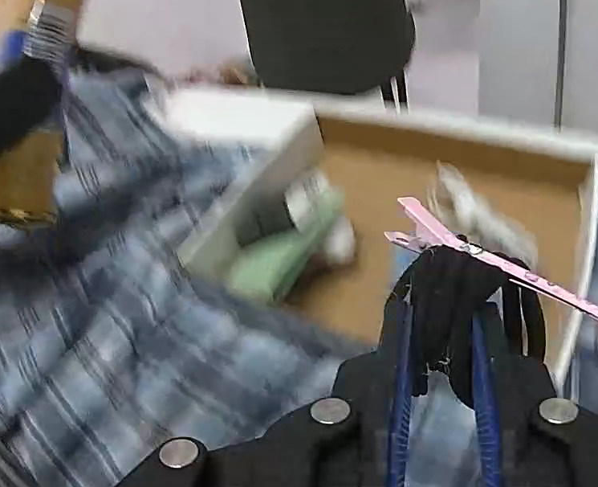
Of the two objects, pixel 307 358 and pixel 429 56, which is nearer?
pixel 307 358

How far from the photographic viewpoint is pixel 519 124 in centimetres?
141.6

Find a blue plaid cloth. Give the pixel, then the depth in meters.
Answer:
(115, 296), 0.367 meters

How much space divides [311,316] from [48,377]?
19.9cm

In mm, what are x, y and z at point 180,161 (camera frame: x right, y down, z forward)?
(-100, -64, 396)

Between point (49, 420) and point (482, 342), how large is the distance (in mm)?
306

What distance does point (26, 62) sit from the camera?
0.109 metres

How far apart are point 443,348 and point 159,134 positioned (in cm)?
36.5

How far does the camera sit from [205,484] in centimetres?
7.5

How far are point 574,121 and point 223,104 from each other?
1.183m

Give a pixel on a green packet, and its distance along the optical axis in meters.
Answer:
(283, 255), 0.319 meters

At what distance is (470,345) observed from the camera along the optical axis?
0.108 metres

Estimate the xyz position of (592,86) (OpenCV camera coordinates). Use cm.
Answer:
(82.8, -44.8, 117.7)

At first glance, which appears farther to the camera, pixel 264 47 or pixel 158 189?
pixel 264 47

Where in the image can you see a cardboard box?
(588, 215)

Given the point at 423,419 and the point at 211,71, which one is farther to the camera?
the point at 211,71

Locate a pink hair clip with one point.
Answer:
(540,288)

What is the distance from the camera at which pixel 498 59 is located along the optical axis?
4.316ft

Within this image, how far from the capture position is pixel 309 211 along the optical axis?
32.7 centimetres

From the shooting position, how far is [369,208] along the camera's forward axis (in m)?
0.375

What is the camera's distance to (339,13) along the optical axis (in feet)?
3.440
